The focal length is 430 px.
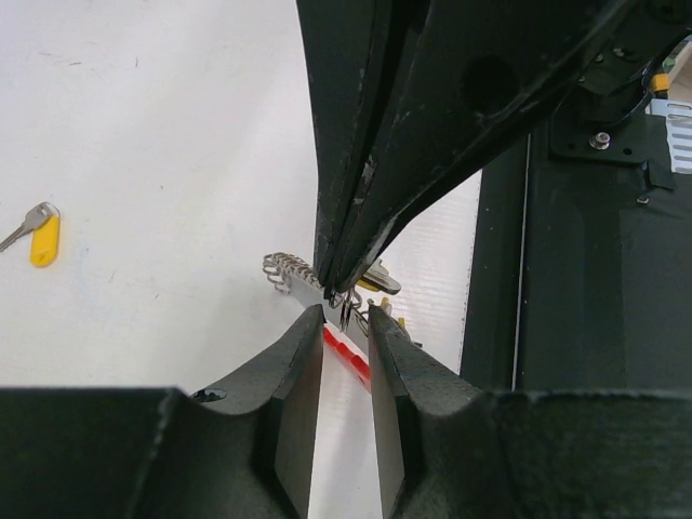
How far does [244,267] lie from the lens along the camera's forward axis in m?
0.319

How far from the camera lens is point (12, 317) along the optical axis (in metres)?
0.321

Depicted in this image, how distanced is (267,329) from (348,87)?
243 millimetres

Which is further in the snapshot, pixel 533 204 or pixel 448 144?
pixel 533 204

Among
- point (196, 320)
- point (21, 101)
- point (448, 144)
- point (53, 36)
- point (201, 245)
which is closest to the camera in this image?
point (448, 144)

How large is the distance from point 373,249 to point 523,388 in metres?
0.205

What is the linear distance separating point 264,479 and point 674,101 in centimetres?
42.7

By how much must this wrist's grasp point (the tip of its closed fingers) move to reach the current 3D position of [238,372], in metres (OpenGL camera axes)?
(-0.022, -0.005, 0.060)

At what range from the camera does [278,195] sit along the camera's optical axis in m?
0.342

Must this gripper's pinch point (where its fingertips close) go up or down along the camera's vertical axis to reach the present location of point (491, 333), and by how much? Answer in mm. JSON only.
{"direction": "down", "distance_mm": 28}

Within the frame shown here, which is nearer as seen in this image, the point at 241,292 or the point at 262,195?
the point at 241,292

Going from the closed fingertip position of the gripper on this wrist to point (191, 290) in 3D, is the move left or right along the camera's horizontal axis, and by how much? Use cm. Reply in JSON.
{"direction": "left", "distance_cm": 11.5}

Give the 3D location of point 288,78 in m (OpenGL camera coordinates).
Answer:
(-0.056, 0.174, -0.392)

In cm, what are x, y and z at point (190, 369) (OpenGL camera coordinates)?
(-10.9, -7.1, -29.2)

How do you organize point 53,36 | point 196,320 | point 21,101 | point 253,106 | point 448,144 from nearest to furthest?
point 448,144, point 196,320, point 253,106, point 21,101, point 53,36

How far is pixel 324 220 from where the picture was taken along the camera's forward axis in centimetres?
10.5

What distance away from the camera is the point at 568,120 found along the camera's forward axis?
0.333 m

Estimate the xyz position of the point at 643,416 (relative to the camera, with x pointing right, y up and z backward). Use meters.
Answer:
(0.023, -0.012, -0.033)

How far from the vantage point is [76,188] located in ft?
1.198

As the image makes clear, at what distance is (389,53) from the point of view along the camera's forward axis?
68 millimetres

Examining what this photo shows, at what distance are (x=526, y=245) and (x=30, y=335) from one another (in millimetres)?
372

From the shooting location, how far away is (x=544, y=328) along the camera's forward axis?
276 mm

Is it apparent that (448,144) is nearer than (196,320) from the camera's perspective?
Yes

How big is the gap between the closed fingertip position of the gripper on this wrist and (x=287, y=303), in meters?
0.161

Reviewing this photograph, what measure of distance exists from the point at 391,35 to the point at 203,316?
0.906ft

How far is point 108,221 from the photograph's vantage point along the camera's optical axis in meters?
0.348

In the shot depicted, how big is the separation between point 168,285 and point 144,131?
0.160 meters
